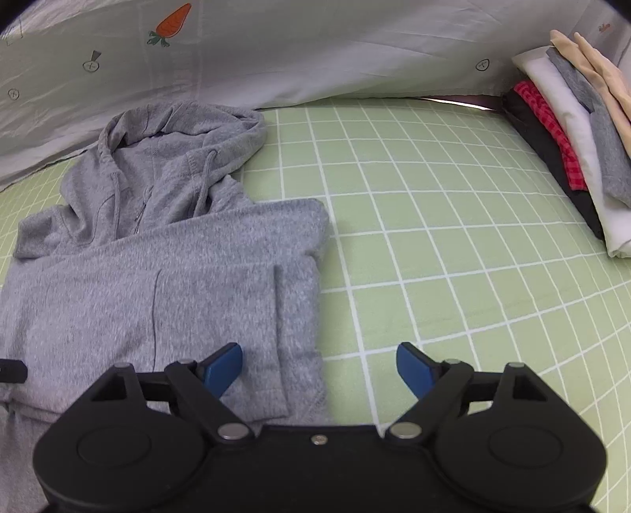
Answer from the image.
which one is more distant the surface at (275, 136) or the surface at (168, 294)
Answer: The surface at (275, 136).
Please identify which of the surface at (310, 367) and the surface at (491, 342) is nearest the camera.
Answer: The surface at (310, 367).
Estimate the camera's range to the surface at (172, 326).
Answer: 16.0 centimetres.
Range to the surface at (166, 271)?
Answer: 18.0 centimetres.
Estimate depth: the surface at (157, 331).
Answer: 15.9 centimetres.
